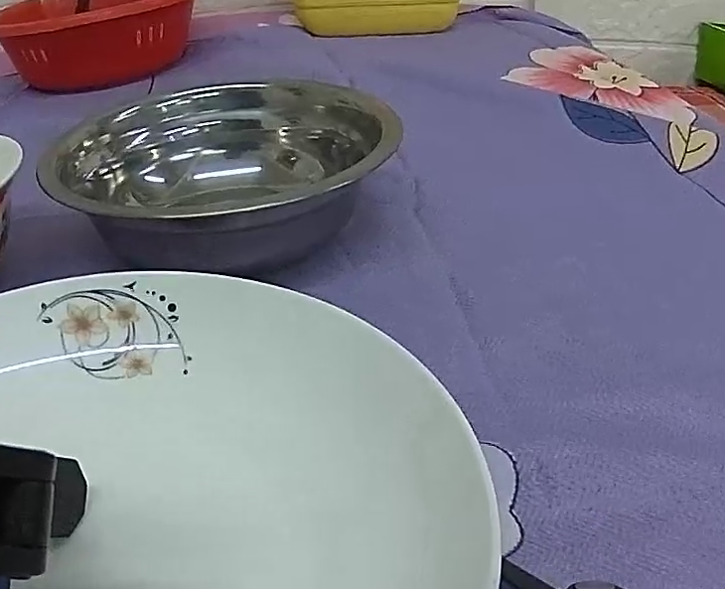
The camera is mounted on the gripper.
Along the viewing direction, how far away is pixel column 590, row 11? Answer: About 74.8 cm
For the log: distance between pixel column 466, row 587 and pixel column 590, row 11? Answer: About 76.7 cm
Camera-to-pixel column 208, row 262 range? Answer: About 25.9 cm
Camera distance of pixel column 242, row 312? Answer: About 17.4 cm
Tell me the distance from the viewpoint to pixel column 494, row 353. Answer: About 24.1 cm
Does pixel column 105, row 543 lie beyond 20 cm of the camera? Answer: No
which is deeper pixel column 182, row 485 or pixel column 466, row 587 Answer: Pixel column 182, row 485
